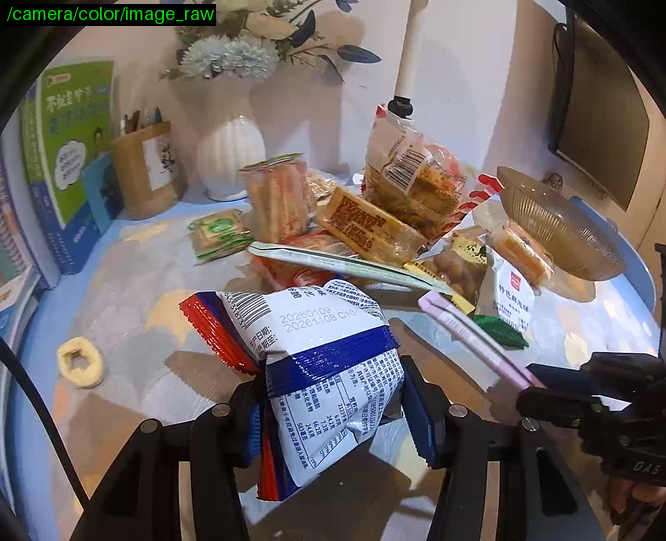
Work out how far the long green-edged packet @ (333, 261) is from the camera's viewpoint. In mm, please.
156 mm
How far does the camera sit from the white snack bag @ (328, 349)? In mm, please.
90 mm
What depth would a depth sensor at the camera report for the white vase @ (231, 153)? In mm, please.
260 mm
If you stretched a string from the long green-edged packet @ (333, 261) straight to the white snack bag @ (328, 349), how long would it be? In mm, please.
77 mm
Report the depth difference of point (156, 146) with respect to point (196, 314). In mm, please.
134 mm
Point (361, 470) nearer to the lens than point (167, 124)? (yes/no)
yes
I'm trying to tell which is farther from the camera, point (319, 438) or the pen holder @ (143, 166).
the pen holder @ (143, 166)
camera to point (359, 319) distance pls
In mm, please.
104 mm
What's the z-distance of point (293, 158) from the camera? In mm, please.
200 mm
